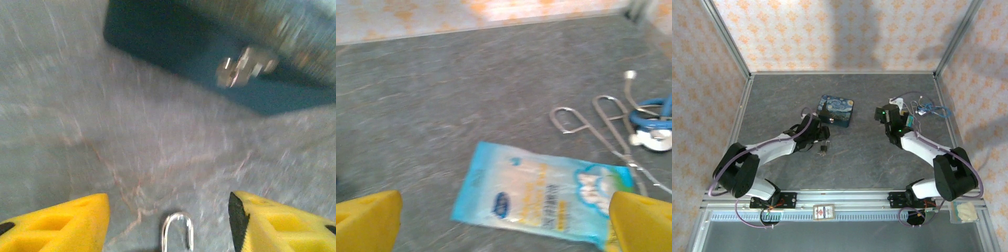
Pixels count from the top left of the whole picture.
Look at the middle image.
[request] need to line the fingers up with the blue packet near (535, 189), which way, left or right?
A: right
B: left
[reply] A
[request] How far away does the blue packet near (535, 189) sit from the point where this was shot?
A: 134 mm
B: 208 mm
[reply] B
